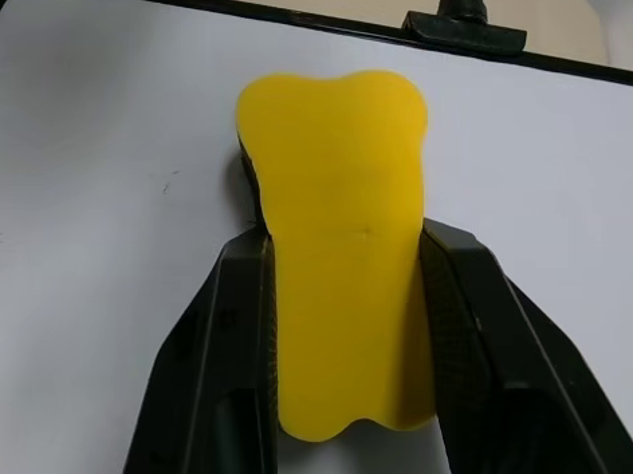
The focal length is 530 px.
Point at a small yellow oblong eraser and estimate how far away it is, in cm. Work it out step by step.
Position in the image: (341, 261)
Endpoints: (330, 78), (344, 427)
Apparent size = √((344 - 330)² + (427 - 78)²) = 349 px
True size ≈ 6.2 cm
Depth = focal length · true size / apparent size = 530 · 6.2 / 349 = 9.4 cm
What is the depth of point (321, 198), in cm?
9.6
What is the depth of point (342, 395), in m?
0.086
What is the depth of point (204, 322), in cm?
7.2
